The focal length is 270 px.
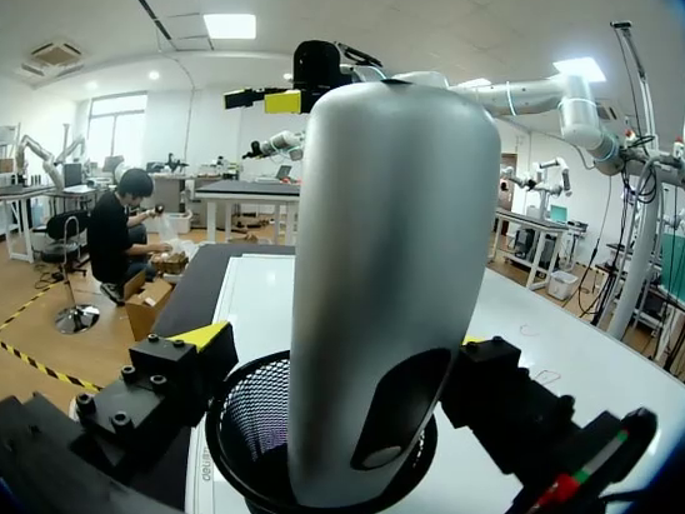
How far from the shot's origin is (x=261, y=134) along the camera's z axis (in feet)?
14.303

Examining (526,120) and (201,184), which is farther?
(526,120)

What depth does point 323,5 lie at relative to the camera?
65.18 inches

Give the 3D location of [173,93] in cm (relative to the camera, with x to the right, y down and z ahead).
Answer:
(-321.5, -305.8, 353.8)

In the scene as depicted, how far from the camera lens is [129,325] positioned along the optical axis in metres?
1.202

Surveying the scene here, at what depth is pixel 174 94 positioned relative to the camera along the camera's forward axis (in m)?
3.554

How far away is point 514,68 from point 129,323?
14.966ft

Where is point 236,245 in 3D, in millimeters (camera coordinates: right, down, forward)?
(-238, -23, 563)

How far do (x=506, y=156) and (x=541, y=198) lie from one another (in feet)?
9.536

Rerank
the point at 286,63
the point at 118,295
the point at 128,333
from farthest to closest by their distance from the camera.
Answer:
1. the point at 286,63
2. the point at 118,295
3. the point at 128,333

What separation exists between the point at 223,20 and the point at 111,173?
3.536 m

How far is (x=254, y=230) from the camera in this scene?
11.599 feet

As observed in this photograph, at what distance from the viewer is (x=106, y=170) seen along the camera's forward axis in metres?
3.336

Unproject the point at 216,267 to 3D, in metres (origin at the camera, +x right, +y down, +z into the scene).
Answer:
(-0.225, 0.021, 0.439)

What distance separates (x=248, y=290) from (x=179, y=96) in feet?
17.437

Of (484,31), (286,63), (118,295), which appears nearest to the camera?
(118,295)

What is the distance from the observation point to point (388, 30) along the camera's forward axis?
205.1 cm

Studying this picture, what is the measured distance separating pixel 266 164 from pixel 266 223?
1111 millimetres

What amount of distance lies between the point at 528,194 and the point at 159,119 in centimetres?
795.3

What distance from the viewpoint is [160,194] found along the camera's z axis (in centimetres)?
308.5

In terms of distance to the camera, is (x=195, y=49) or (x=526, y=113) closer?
(x=526, y=113)

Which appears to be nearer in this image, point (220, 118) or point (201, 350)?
point (201, 350)

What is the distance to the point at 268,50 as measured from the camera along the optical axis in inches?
106.18
